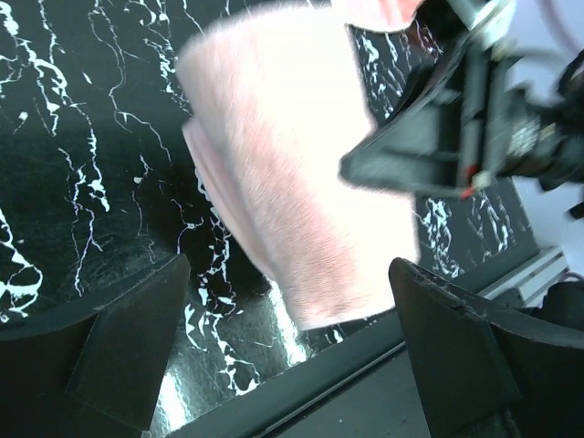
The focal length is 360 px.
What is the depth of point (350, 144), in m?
0.198
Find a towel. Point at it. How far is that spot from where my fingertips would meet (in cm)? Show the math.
Where the fingertips would meet: pixel (288, 268), depth: about 14.9 cm
Towel: pixel (270, 77), depth: about 17.7 cm
Forward = object depth - fingertip depth = 17.7 - 14.9 = 2.8 cm
Right of the fingertips: about -1.0 cm
Down from the fingertips: about -9.2 cm
Distance = sqrt(forward^2 + right^2 + down^2) = sqrt(2.8^2 + (-1.0)^2 + (-9.2)^2) = 9.7 cm
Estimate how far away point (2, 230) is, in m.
0.238
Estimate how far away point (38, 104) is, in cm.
27.0
